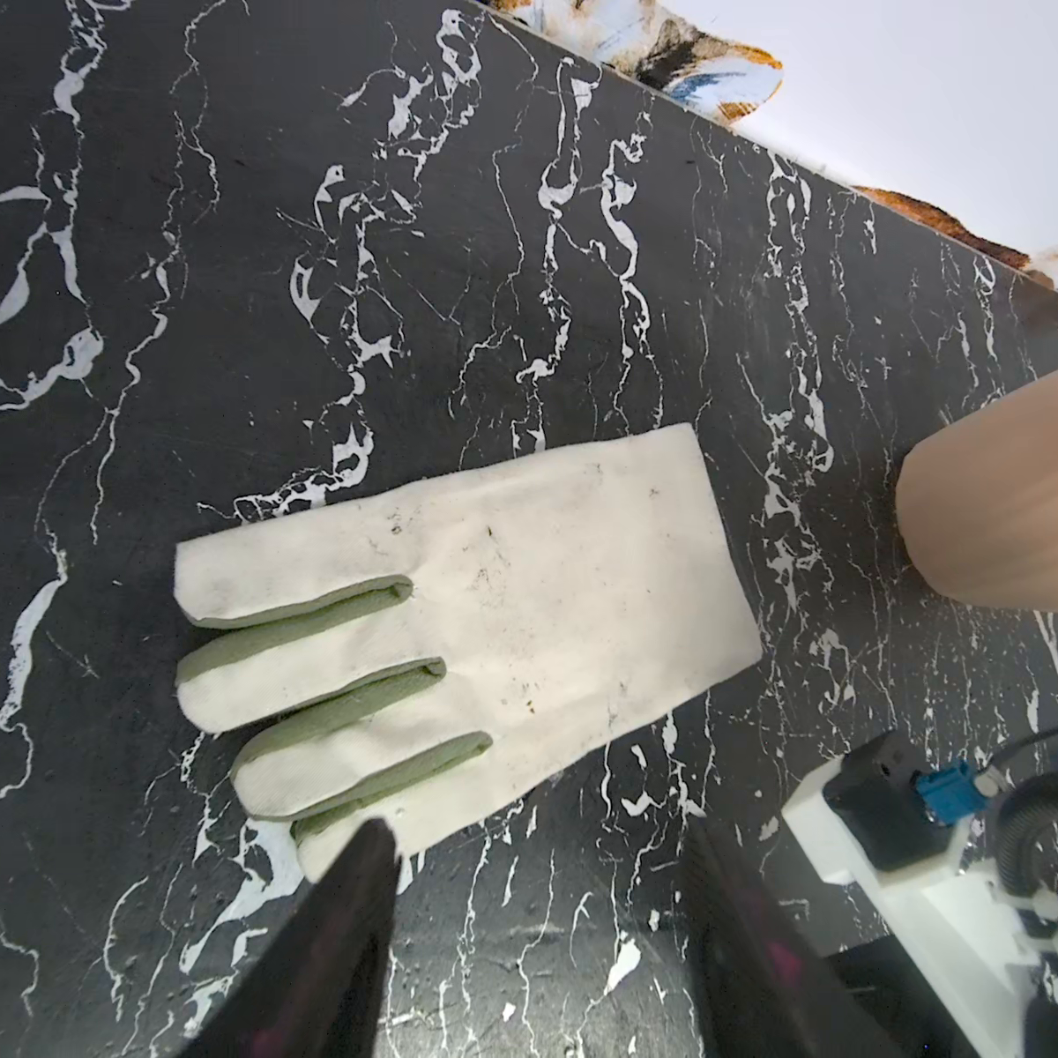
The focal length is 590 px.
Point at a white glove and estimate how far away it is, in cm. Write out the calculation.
Pixel: (489, 614)
Edge pixels: (196, 724), (739, 583)
Span in the image = sqrt((739 - 196)^2 + (724 - 583)^2) = 561 px
True span ≈ 25.5 cm
Distance from the camera = focal length * true span / span in the image = 590 * 25.5 / 561 = 26.8 cm
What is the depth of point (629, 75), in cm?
40.5
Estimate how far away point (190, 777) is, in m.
0.216
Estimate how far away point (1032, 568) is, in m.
0.315
